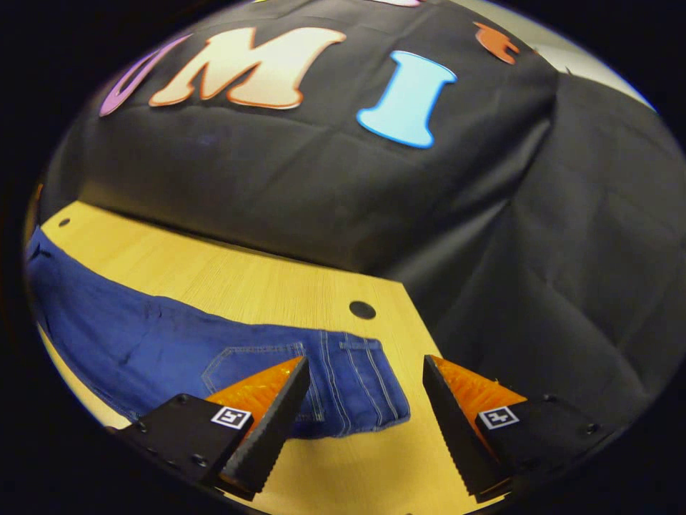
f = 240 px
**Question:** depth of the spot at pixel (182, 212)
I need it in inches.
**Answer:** 15.2 in

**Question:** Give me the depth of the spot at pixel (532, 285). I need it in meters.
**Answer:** 0.470 m

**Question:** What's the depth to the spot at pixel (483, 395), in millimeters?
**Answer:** 74 mm

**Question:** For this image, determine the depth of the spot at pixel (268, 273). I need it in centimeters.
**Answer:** 42.6 cm

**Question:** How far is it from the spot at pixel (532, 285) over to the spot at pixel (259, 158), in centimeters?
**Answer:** 75.1 cm

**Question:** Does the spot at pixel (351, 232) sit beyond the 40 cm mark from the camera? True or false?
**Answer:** true

